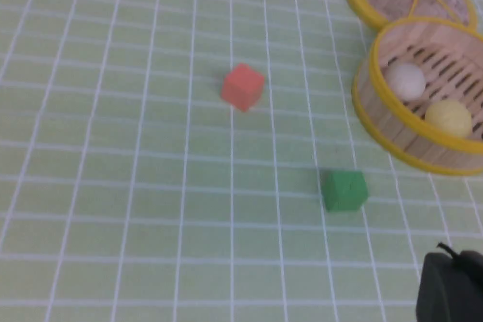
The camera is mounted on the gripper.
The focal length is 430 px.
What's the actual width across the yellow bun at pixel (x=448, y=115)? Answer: 55mm.
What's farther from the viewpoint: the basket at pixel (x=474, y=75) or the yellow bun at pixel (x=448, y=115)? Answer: The basket.
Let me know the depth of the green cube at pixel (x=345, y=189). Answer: 461mm.
